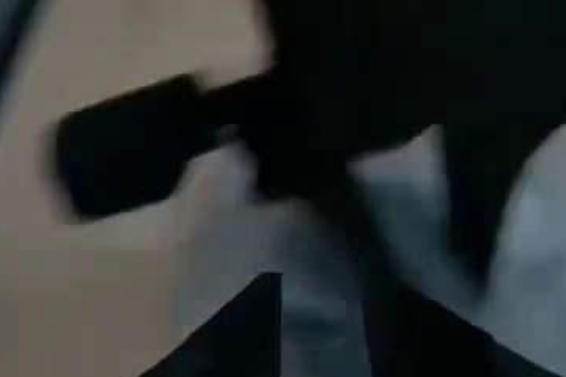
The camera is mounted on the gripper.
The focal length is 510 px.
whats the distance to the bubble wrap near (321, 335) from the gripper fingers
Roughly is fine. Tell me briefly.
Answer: The bubble wrap near (321, 335) is 0.18 m away.
